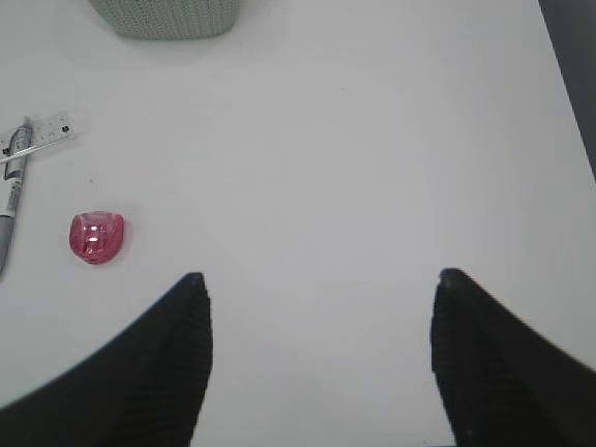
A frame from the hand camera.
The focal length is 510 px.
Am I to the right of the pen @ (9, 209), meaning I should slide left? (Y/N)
Y

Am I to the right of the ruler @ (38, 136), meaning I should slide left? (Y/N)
Y

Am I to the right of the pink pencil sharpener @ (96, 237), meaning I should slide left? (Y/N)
Y

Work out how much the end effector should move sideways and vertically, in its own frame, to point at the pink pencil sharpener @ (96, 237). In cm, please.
It's 16.9 centimeters to the left and 13.3 centimeters down in the gripper's frame.

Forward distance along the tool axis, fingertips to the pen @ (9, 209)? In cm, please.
27.3 centimeters from the fingertips.

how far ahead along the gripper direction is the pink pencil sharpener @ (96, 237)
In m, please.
0.248 meters from the fingertips.

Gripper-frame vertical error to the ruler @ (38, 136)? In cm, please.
The TCP, moving up or down in the gripper frame to center on the ruler @ (38, 136), needs to go 7.8 centimeters down.

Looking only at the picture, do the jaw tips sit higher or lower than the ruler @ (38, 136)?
The jaw tips are lower in the picture.

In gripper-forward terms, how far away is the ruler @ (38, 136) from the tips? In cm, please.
Approx. 32.9 centimeters.

